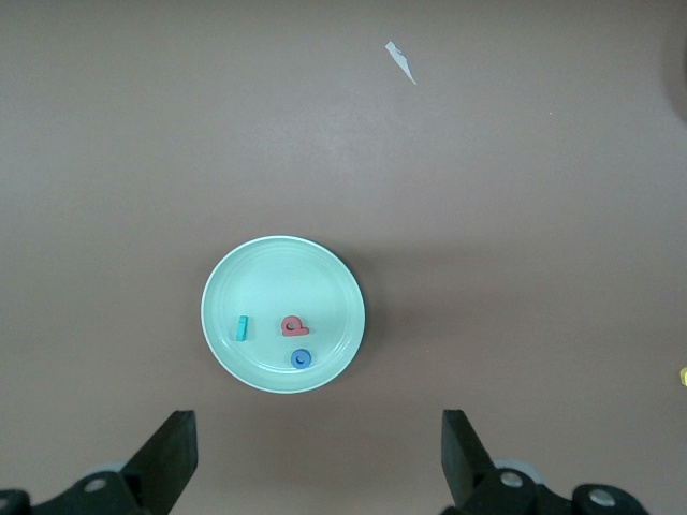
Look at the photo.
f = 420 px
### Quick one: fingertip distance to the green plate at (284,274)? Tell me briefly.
Around 358 mm to the green plate at (284,274).

